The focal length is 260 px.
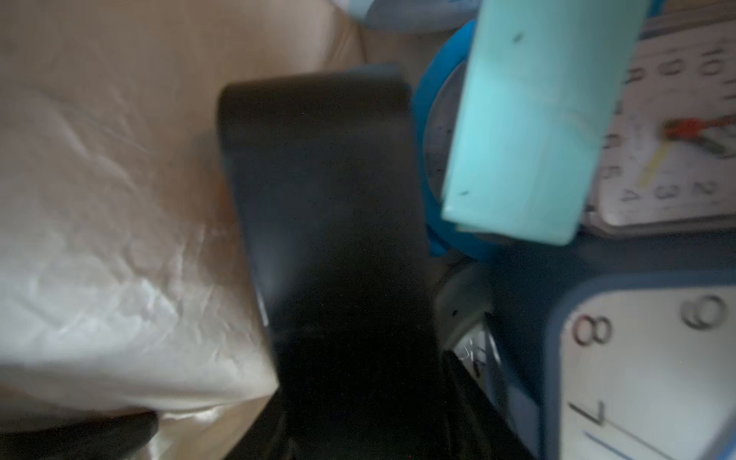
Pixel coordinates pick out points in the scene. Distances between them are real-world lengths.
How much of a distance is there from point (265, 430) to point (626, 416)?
0.11 metres

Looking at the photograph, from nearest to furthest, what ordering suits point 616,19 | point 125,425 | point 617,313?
point 616,19, point 617,313, point 125,425

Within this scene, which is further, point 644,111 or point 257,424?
point 644,111

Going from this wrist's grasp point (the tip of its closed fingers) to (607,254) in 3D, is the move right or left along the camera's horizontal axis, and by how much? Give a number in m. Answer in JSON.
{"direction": "right", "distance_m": 0.069}

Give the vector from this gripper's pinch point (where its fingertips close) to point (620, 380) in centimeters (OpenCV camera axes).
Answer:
(7.5, -0.7, -1.7)

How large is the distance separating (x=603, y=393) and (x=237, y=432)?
143mm

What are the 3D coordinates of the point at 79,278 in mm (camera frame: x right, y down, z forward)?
(-70, 12, 62)

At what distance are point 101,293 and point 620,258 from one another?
141 mm

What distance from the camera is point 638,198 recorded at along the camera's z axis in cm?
8.6

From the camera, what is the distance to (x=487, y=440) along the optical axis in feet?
0.20

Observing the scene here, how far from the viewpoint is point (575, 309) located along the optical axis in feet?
0.23

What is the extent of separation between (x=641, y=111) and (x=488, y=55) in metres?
0.07

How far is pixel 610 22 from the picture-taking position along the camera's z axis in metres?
0.05

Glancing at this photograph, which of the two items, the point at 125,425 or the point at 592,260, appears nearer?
the point at 592,260

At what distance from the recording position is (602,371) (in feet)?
0.26

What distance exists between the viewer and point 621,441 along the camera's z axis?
0.264ft

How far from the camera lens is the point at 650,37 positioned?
8.4 centimetres

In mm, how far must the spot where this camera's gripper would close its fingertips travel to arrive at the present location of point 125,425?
94

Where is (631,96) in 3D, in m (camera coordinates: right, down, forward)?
(0.087, -0.040, 0.085)

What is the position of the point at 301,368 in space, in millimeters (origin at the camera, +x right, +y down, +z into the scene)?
(-17, 33, 65)

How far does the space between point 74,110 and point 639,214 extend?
0.513ft

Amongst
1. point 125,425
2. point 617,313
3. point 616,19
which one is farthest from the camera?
point 125,425

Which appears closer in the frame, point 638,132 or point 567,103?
point 567,103

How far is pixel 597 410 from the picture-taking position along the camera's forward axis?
0.263 ft

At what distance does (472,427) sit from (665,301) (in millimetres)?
63

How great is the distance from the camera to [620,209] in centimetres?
8.6
